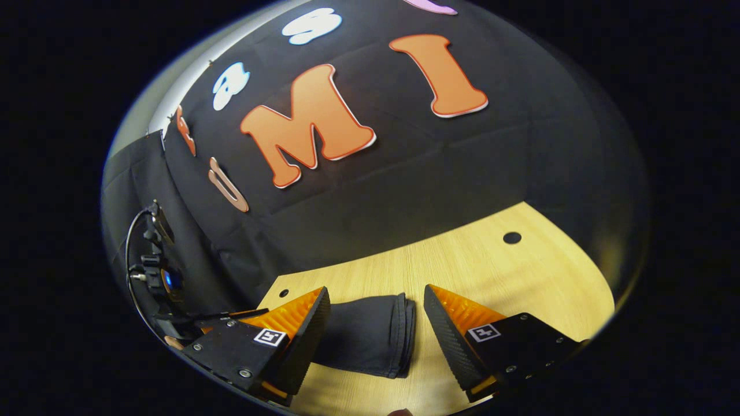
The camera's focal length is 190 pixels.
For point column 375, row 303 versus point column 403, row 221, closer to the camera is point column 375, row 303.
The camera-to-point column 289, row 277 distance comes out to 77.6 centimetres.
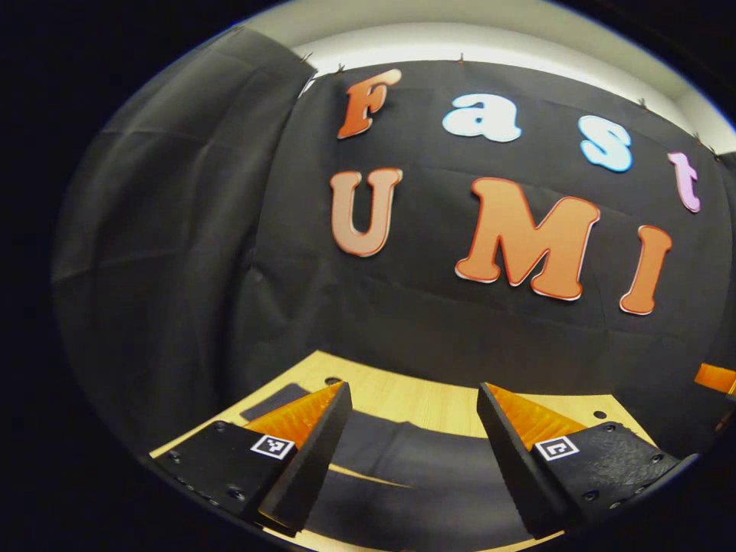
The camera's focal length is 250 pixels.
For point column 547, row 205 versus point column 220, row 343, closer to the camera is point column 547, row 205.
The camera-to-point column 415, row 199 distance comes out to 67.5 centimetres.
